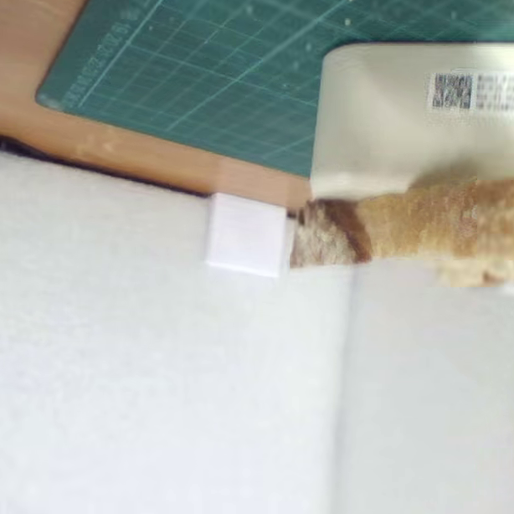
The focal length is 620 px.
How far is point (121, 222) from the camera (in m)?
0.542
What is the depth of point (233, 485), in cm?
55.9
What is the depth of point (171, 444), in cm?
54.0
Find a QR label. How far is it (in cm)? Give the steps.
Pixel: (482, 93)
Edges: (477, 114), (479, 71)
Size in the image = √((479 - 477)² + (114 - 71)²) = 43 px
True size ≈ 1.7 cm
Distance = focal length · true size / size in the image = 620 · 1.7 / 43 = 24.5 cm
